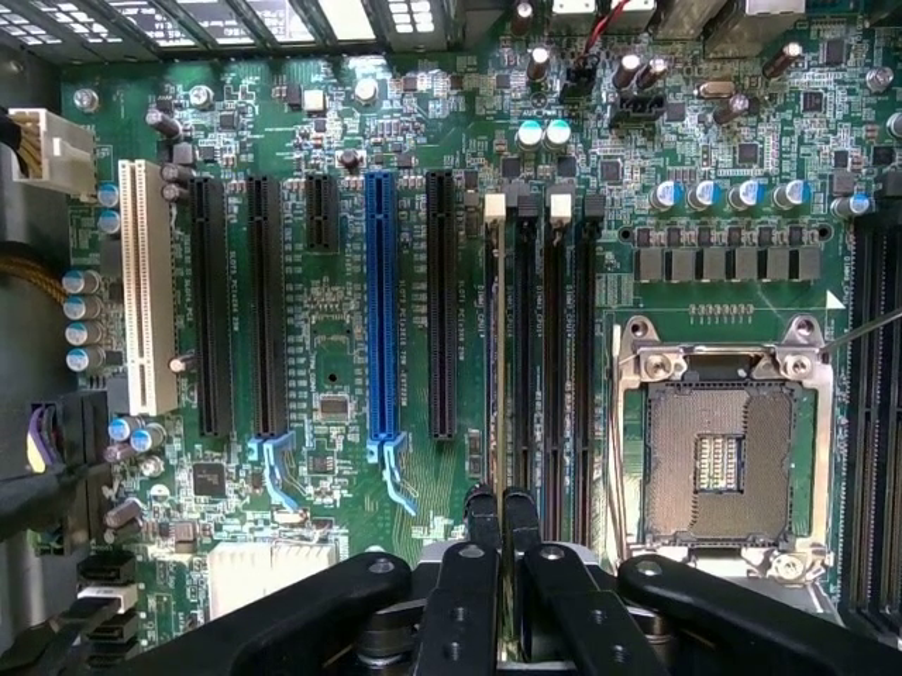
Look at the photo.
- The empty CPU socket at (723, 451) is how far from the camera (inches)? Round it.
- 8 in
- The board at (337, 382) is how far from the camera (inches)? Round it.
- 8 in
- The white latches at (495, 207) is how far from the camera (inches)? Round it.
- 7 in
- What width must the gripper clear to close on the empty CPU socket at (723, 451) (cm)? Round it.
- 5 cm
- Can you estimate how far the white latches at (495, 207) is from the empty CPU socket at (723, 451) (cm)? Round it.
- 12 cm
